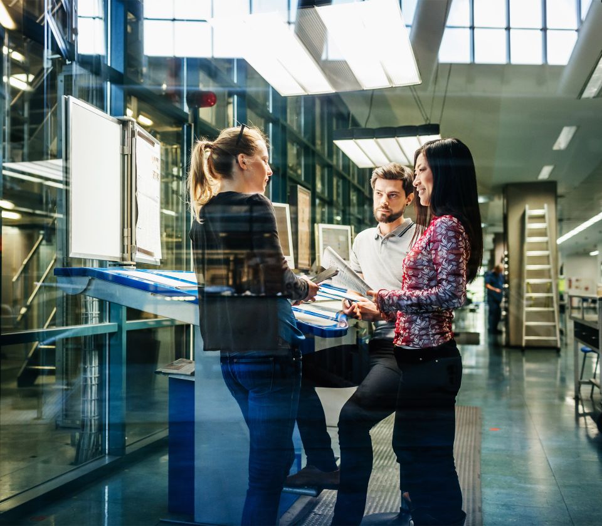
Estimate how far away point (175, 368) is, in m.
2.465
